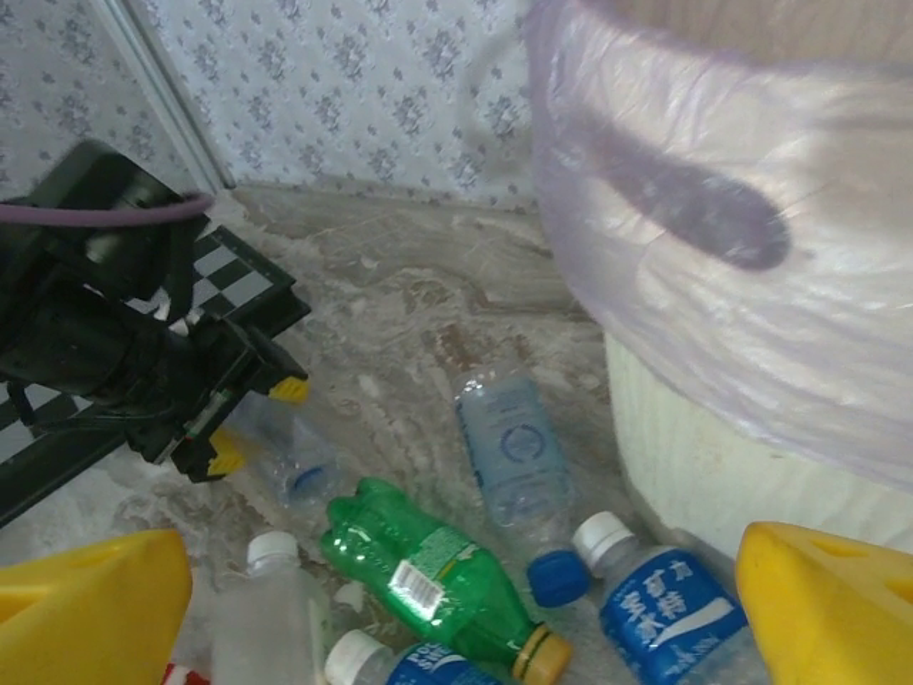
Q1. What is the separation between the fingertips and the blue-labelled bottle at x=508, y=434? Round it. Answer in a sentence.
A1. Measured at the fingertips, my distance to the blue-labelled bottle at x=508, y=434 is 0.26 meters.

Q2. What is the separation between the fingertips and the white cap at x=601, y=531? Round it. Answer in a sentence.
A2. Measured at the fingertips, my distance to the white cap at x=601, y=531 is 0.24 meters.

Q3. What is the separation between the fingertips and the green plastic bottle at x=445, y=585? Round it. Answer in a sentence.
A3. Measured at the fingertips, my distance to the green plastic bottle at x=445, y=585 is 0.22 meters.

